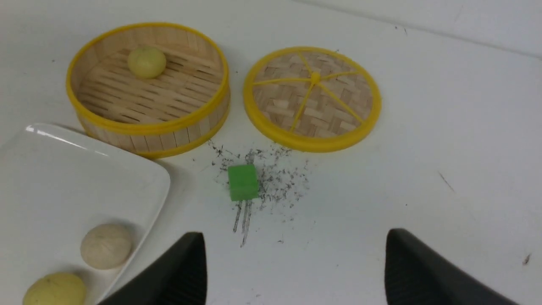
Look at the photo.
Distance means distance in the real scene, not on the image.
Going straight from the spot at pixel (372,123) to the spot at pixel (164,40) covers 356 mm.
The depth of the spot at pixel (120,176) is 505 mm.
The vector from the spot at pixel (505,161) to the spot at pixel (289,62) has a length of 364 mm.
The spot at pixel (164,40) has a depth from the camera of 623 mm.
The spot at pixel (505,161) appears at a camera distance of 577 mm.
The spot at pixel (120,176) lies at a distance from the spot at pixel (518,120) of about 618 mm.
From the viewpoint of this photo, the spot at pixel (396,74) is 676 mm away.
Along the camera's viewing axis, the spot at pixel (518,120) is 630 mm out.
